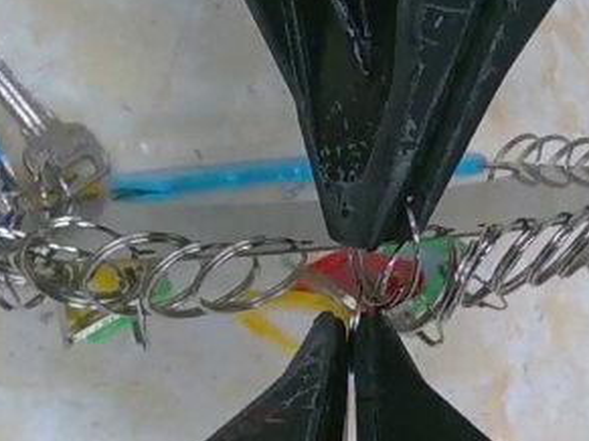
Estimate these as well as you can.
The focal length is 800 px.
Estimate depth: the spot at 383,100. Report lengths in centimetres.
Approximately 11.8 cm.
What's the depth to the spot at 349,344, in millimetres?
Somewhere near 131 mm.
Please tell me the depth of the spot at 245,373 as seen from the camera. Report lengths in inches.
That's 10.9 in.
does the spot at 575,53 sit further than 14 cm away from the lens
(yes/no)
Yes.
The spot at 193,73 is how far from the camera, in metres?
The spot at 193,73 sits about 0.267 m away.
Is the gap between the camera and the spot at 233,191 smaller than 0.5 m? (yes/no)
Yes.
